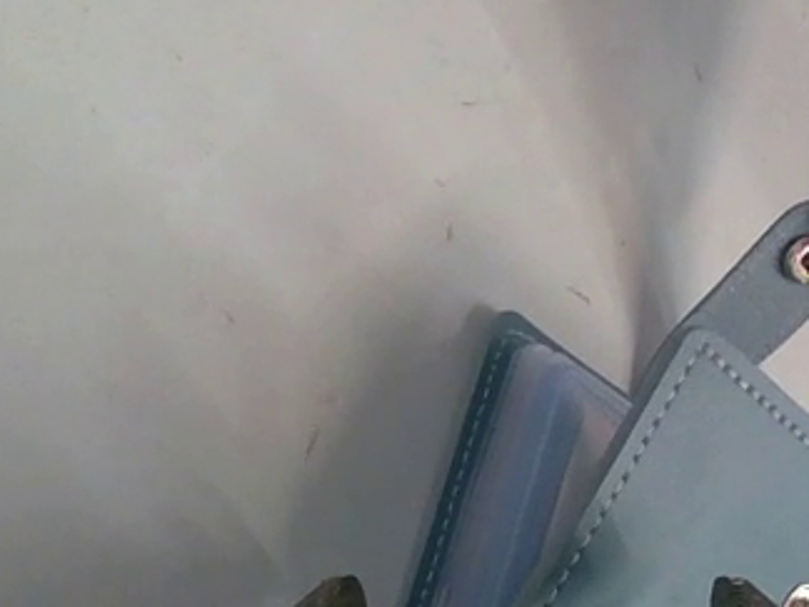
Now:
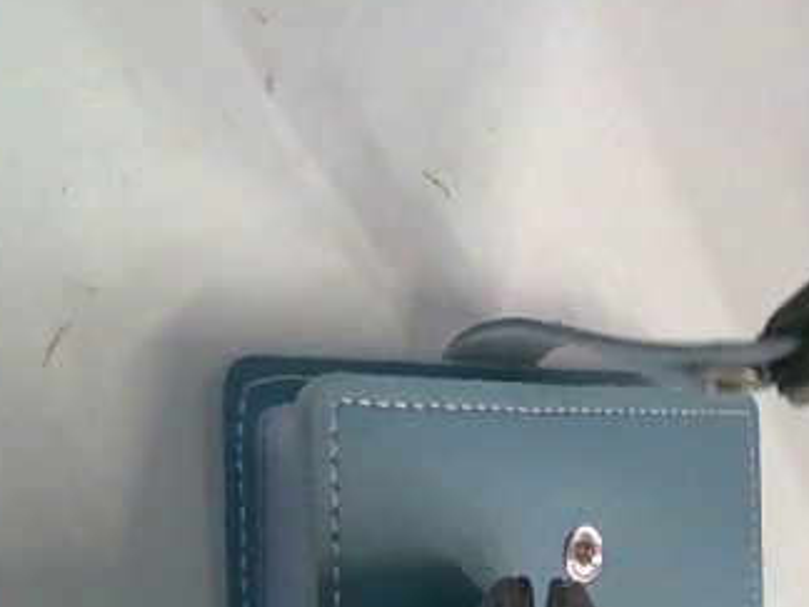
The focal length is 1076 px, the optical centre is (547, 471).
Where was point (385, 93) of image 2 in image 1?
[536, 229]
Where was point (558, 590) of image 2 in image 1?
moved
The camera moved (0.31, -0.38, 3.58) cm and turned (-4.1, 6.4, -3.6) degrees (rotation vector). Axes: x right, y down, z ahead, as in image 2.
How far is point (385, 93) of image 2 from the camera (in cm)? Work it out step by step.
In image 1: (536, 229)
Lens distortion: small
Without the rotation = (536, 229) rotated by (4.1, -6.4, 3.6) degrees = (432, 141)
Shift in y = 141 − 93 = 48 px
Pixels from centre = 141 − 471 = -330 px
Depth = (focal length × move down − pixels from centre × move ahead) / shift = (1076 × (-0.38) − (-330) × 3.58) / 48 = (-408.88 − (-1181.4)) / 48 = 772.52 / 48 = 16.1 cm
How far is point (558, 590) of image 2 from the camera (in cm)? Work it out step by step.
In image 1: it moved, so can't triangulate
Estimated depth ≈ 13.6 cm
